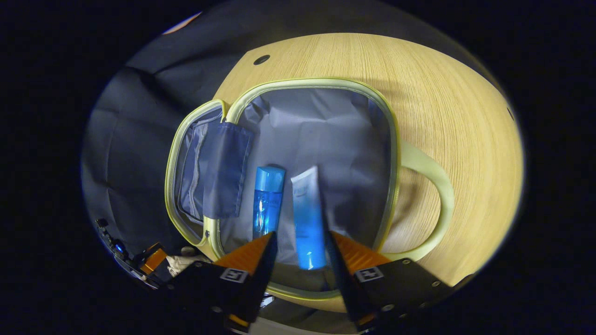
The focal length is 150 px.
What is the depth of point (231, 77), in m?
0.355
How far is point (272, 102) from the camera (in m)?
0.209
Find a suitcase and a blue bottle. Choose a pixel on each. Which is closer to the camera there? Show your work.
Suitcase: pixel (302, 83), depth ≈ 15.9 cm
Blue bottle: pixel (267, 200), depth ≈ 19.6 cm
Depths: 15.9 < 19.6
Closer to the camera: suitcase
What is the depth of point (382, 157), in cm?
15.4
